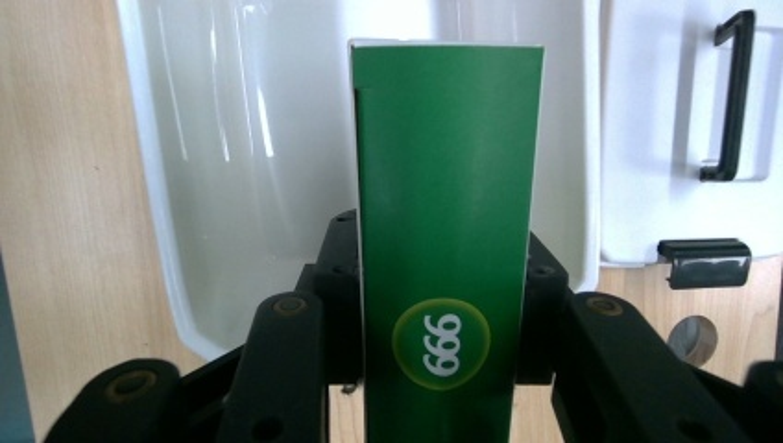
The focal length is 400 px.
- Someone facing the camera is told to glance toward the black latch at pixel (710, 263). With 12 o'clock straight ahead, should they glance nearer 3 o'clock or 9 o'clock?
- 9 o'clock
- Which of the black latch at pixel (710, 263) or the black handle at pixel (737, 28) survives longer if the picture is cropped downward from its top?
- the black latch
